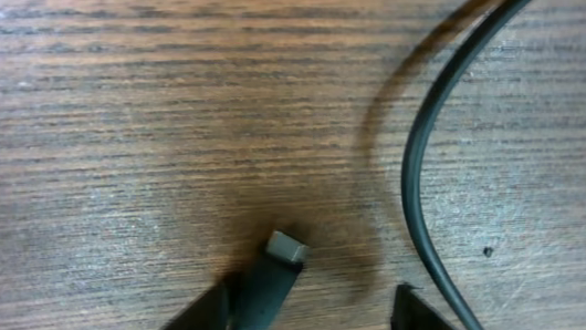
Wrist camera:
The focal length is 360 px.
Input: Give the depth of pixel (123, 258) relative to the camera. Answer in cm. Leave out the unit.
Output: 9.0
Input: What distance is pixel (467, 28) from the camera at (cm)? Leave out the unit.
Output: 7.5
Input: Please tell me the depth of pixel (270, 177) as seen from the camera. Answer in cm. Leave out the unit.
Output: 8.5
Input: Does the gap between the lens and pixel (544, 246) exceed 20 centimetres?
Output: no
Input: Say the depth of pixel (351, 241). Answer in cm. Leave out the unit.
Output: 9.6
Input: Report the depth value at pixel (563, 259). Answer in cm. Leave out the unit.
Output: 11.1
